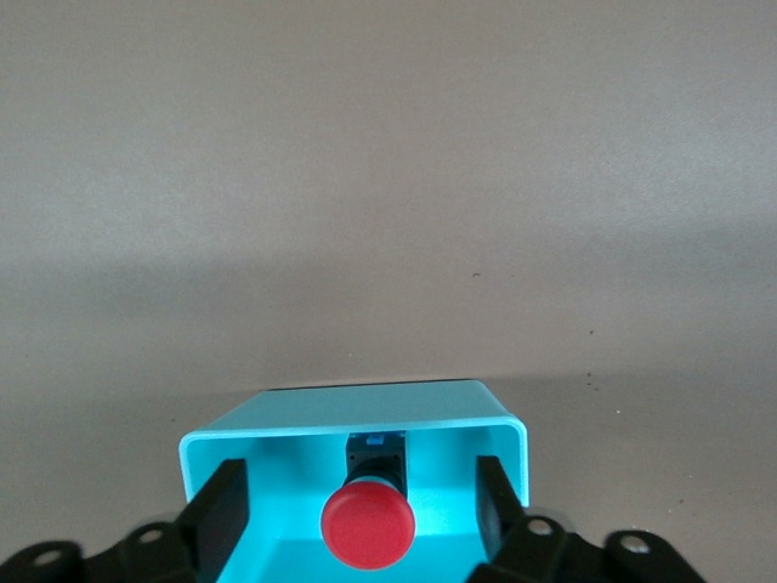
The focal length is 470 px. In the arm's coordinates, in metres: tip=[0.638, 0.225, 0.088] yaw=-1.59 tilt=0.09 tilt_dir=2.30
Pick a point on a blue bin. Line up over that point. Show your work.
Blue bin: at (353, 409)
Spot straight below the gripper: (375, 424)
Gap right in the picture ≈ -0.011 m
Gap up in the picture ≈ 0.003 m
Picture right, in the arm's axes = (cos(yaw), sin(yaw)) = (cos(-1.59), sin(-1.59)) = (-0.019, -1.000)
Picture up, in the arm's axes = (-sin(yaw), cos(yaw)) = (1.000, -0.019)
Move = gap right × picture right + gap up × picture up = -0.011 × (-0.019, -1.000) + 0.003 × (1.000, -0.019) = (0.003, 0.011) m
New position = tip + move = (0.638, 0.225) + (0.003, 0.011) = (0.641, 0.236) m
Distance to move = √(0.003² + 0.011²) = 0.011 m
Lined up before moving (within 0.02 m)? 0.011 < 0.02, so yes
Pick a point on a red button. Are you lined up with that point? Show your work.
Red button: at (368, 526)
Spot straight below the gripper: (375, 424)
Gap right in the picture ≈ -0.001 m
Gap up in the picture ≈ -0.033 m
Picture right, in the arm's axes = (cos(yaw), sin(yaw)) = (cos(-1.59), sin(-1.59)) = (-0.019, -1.000)
Picture up, in the arm's axes = (-sin(yaw), cos(yaw)) = (1.000, -0.019)
Move = gap right × picture right + gap up × picture up = -0.001 × (-0.019, -1.000) + (-0.033) × (1.000, -0.019) = (-0.033, 0.002) m
New position = tip + move = (0.638, 0.225) + (-0.033, 0.002) = (0.605, 0.227) m
Distance to move = √((-0.033)² + 0.002²) = 0.033 m
Lined up (within 0.02 m)? 0.033 ≥ 0.02, so no
